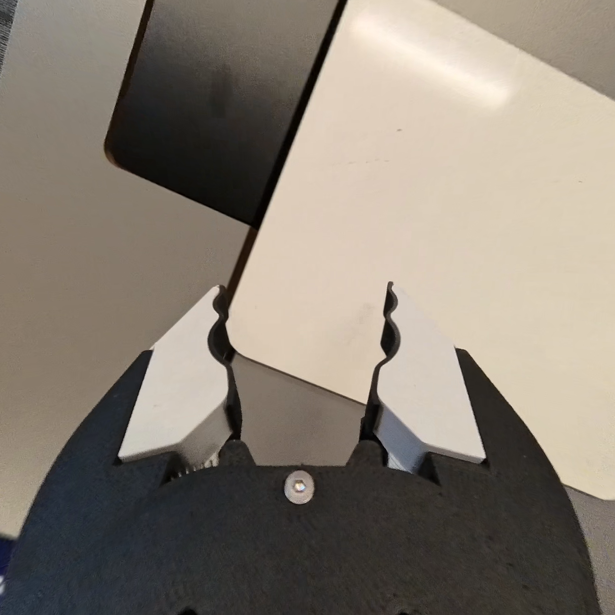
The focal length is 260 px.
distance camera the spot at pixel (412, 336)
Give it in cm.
about 9.3 centimetres
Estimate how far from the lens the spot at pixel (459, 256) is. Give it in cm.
about 16.4 centimetres
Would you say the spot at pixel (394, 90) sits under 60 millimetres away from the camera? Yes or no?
no
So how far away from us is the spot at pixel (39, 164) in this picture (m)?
about 0.152 metres
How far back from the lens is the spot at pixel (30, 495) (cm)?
about 18.2 centimetres
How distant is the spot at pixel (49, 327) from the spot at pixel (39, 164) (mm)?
about 99 millimetres
